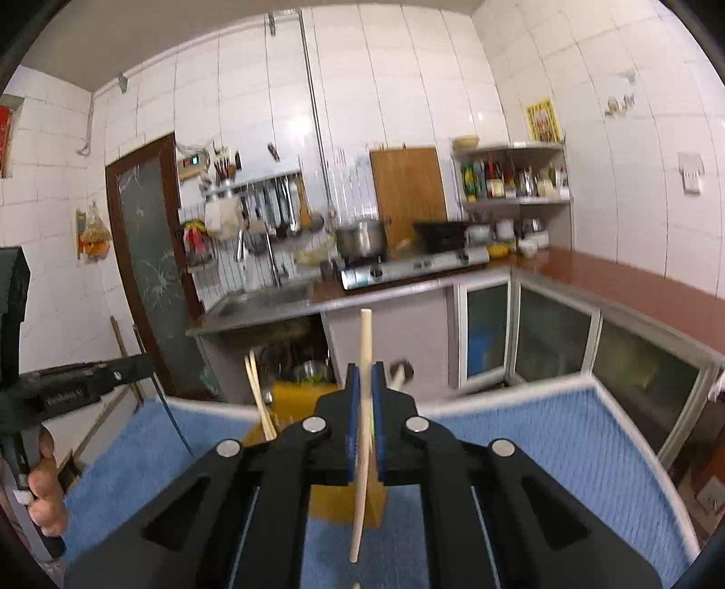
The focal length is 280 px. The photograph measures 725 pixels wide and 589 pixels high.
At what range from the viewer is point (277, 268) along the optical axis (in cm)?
149.4

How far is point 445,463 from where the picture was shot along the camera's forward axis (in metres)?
0.061

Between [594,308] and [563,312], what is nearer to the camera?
[594,308]

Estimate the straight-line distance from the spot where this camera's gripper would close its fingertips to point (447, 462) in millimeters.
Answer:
72

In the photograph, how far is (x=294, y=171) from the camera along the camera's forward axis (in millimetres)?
1370

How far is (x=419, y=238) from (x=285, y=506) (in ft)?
5.485

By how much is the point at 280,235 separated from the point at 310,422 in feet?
4.792

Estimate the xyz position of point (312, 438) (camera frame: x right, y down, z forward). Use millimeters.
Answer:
(-15, 41, 72)

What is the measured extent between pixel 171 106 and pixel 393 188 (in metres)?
1.606

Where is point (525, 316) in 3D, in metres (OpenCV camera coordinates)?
(0.772, 0.088, 1.169)

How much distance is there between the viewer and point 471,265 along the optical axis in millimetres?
1245

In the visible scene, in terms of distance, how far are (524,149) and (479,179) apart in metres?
0.381

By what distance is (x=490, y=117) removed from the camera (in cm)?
152.3

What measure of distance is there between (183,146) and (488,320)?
6.639 feet

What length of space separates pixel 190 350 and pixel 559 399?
2031 millimetres

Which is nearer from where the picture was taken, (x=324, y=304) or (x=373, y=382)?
(x=373, y=382)

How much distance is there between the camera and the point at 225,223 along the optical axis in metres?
1.323

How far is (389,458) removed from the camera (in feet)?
0.225

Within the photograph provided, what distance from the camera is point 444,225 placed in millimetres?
1272

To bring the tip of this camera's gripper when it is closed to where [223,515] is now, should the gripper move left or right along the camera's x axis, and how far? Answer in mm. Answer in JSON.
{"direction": "left", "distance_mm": 34}

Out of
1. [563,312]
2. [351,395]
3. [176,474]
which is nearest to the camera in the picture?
[351,395]

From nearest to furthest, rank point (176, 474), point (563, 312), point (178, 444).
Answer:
1. point (176, 474)
2. point (178, 444)
3. point (563, 312)

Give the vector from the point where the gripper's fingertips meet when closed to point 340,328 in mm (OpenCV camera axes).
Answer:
(-95, 95, 1044)

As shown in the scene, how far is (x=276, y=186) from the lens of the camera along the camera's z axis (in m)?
1.409

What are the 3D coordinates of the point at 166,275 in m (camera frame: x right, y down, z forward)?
(-1.292, -0.147, 1.499)

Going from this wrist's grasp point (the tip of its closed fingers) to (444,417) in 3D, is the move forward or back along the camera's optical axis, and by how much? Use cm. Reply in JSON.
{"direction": "forward", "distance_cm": 29.6}
